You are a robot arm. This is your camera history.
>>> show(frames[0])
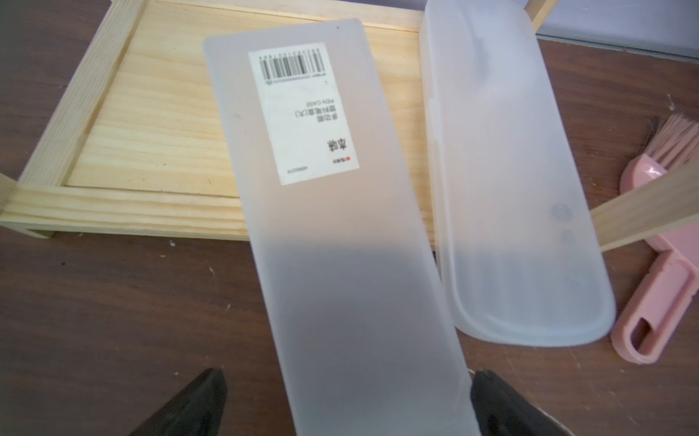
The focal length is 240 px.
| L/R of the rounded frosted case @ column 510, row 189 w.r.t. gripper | Right |
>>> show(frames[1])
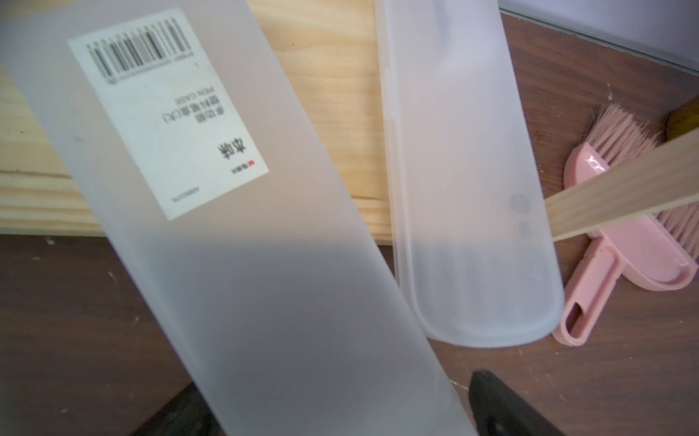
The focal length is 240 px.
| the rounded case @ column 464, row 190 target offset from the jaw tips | 0.06 meters to the right; 0.05 meters up; 0.05 meters forward |
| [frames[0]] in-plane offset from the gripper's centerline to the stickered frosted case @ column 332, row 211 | 0.01 meters to the left; 0.05 meters up |
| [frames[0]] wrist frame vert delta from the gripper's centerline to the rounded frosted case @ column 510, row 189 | 0.05 meters up |
